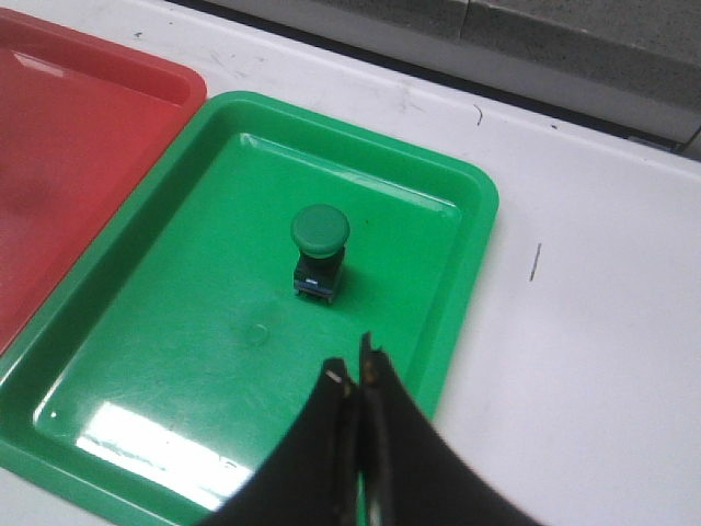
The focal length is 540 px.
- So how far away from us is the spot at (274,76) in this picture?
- Around 20.9 in.
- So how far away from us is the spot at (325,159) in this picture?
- Around 18.6 in.
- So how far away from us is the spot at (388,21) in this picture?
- Around 19.7 in.
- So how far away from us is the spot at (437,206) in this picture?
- Around 17.9 in.
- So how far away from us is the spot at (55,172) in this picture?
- Around 17.6 in.
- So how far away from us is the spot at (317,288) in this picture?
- Around 15.0 in.
